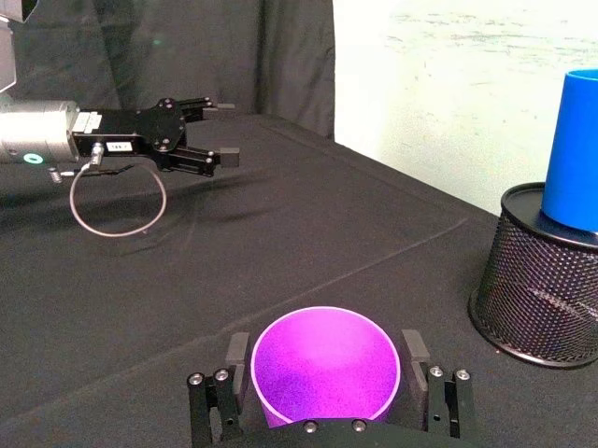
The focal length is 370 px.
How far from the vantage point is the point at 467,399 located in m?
0.128

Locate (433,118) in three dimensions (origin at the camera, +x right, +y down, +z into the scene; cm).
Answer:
(29.8, -23.6, 81.0)

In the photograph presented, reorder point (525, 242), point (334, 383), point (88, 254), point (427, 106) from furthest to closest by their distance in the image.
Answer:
point (427, 106) > point (88, 254) > point (525, 242) > point (334, 383)

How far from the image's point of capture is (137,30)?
688 millimetres

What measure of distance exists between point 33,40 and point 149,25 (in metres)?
0.195

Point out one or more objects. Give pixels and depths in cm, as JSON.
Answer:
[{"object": "purple cup", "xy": [324, 366], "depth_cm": 17.5}]

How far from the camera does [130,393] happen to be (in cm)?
23.5

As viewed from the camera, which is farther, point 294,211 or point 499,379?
point 294,211

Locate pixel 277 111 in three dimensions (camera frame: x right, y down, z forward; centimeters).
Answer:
(-4.9, -27.6, 89.7)

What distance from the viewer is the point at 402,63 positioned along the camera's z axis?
84.6 cm

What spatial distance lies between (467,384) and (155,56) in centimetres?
78.5

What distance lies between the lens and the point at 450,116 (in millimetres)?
765

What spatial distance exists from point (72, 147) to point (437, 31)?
0.712 meters

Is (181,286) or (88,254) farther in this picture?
(88,254)

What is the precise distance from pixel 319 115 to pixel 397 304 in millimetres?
676

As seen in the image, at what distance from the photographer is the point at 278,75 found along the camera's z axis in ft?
2.847

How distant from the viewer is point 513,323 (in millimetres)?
247

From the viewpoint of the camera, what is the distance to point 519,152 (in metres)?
0.654
